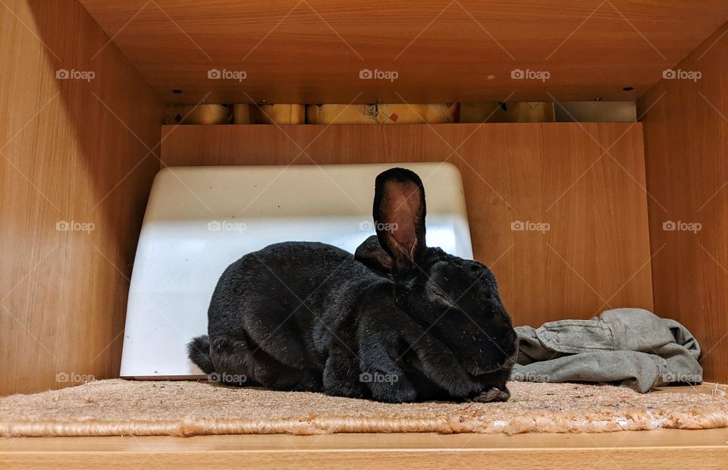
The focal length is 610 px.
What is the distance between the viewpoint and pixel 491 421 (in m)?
0.53

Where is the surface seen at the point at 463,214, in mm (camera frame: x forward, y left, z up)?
(1036, -169, 35)

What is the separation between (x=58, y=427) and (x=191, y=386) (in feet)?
1.20

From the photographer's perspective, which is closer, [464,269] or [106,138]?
[464,269]

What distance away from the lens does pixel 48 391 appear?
771mm

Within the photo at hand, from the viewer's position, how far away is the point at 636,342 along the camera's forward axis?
0.97 metres

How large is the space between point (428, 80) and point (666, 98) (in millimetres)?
434

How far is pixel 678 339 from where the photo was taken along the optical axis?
40.1 inches

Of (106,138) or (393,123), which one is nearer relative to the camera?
(106,138)

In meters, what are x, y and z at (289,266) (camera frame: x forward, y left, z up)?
(0.86, 0.11, -0.04)

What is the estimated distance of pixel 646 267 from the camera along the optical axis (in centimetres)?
116

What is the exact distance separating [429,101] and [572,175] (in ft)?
1.03

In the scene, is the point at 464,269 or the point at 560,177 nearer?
the point at 464,269

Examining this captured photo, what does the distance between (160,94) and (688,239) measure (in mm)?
1001

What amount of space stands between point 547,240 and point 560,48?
0.36 metres

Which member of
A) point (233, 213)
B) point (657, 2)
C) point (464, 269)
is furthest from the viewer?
point (233, 213)

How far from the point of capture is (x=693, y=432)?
0.52 m

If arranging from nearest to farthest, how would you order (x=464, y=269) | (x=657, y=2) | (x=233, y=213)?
1. (x=464, y=269)
2. (x=657, y=2)
3. (x=233, y=213)

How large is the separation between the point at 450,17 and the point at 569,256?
1.71 feet

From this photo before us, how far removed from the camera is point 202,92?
1.17 meters

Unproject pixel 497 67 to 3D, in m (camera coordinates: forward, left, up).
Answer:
(1.06, -0.23, 0.29)

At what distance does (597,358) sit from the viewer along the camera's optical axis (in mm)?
918

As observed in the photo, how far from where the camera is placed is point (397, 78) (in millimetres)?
1102
